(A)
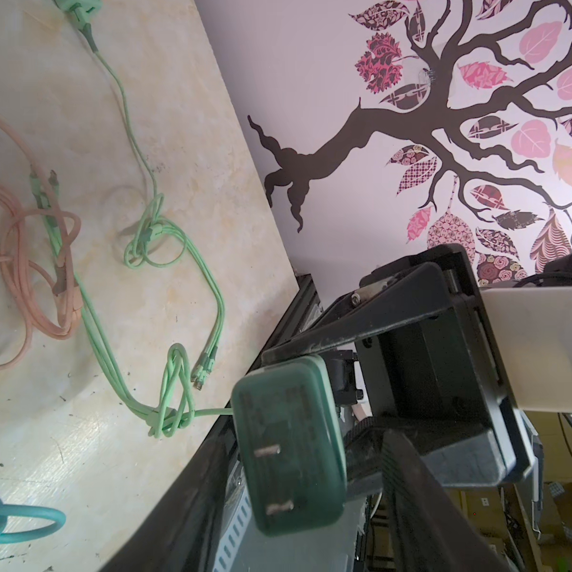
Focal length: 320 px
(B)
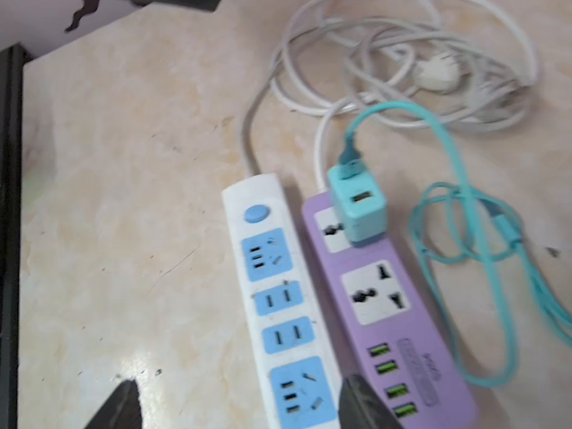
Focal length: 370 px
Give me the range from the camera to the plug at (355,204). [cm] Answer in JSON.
{"answer_cm": 23.4}
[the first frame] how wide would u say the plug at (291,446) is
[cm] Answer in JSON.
{"answer_cm": 2.9}
